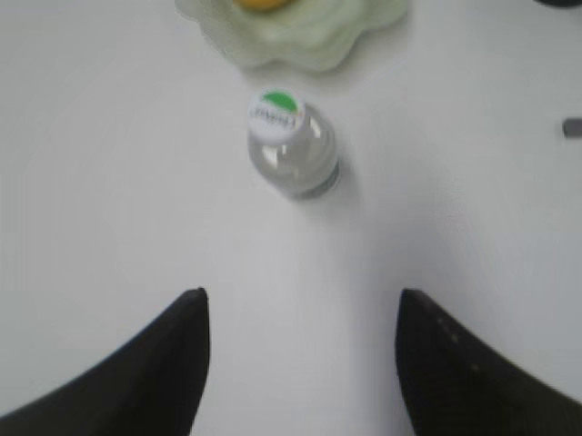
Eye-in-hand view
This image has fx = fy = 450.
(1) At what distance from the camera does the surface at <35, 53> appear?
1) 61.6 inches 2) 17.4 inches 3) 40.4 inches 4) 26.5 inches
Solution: 2
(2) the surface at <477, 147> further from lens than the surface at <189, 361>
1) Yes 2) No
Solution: 1
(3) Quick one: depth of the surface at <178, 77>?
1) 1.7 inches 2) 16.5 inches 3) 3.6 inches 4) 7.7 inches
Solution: 2
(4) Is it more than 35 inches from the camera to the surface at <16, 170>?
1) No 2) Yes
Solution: 1
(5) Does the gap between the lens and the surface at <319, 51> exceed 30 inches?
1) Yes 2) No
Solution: 2
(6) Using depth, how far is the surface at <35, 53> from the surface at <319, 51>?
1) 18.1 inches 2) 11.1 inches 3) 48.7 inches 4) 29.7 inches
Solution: 2
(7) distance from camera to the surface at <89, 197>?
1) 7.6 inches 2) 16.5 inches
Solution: 2
